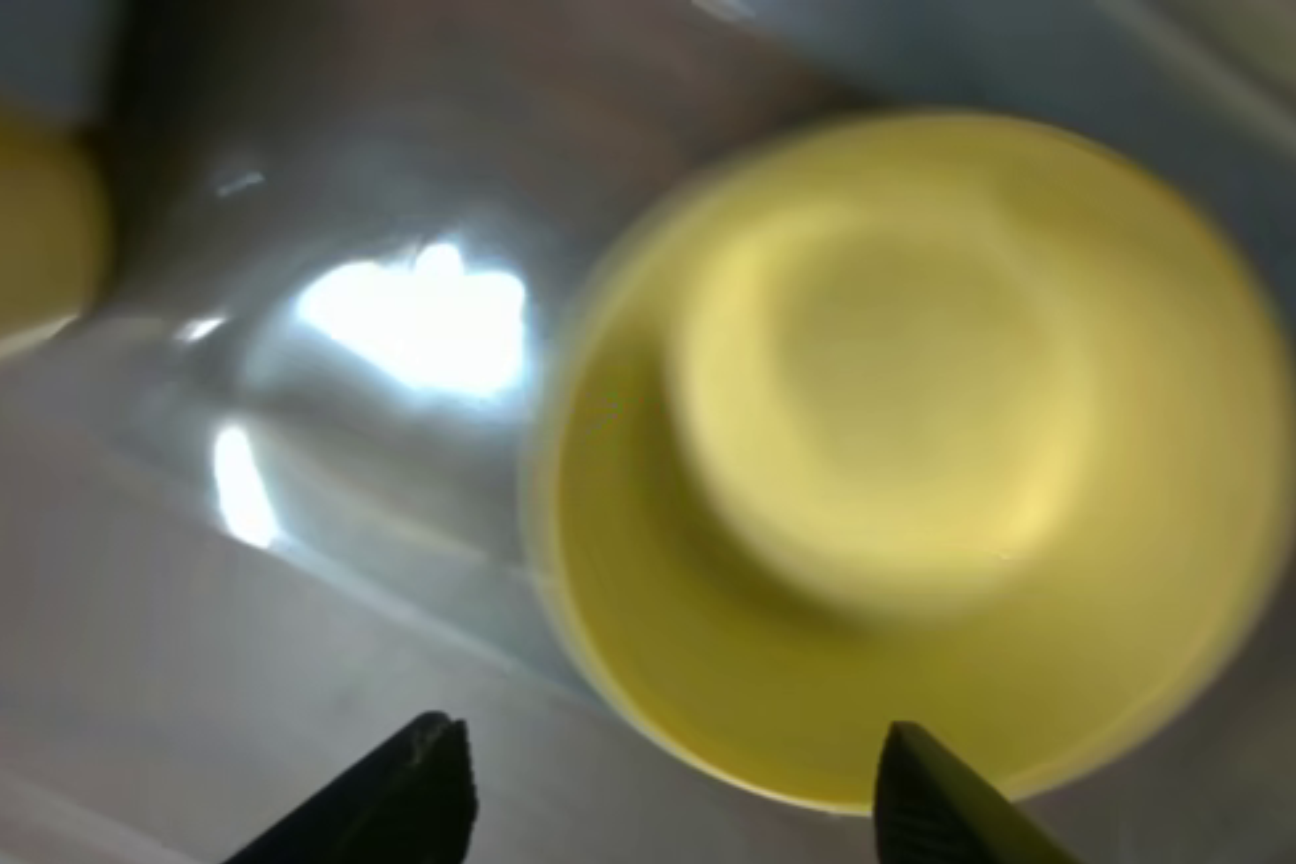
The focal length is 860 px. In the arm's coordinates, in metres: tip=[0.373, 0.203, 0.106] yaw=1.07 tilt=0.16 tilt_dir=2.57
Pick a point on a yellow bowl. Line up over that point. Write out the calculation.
Yellow bowl: at (738, 640)
Spot straight below the gripper: (660, 534)
Offset right in the picture ≈ 0.017 m
Offset up in the picture ≈ -0.023 m
Picture right, in the arm's axes = (cos(yaw), sin(yaw)) = (cos(1.07), sin(1.07)) = (0.480, 0.877)
Picture up, in the arm's axes = (-sin(yaw), cos(yaw)) = (-0.877, 0.480)
Move = offset right × picture right + offset up × picture up = 0.017 × (0.480, 0.877) + (-0.023) × (-0.877, 0.480) = (0.028, 0.004) m
New position = tip + move = (0.373, 0.203) + (0.028, 0.004) = (0.401, 0.207) m
Distance to move = √(0.028² + 0.004²) = 0.028 m
Lined up already (within 0.02 m)? 0.028 ≥ 0.02, so no
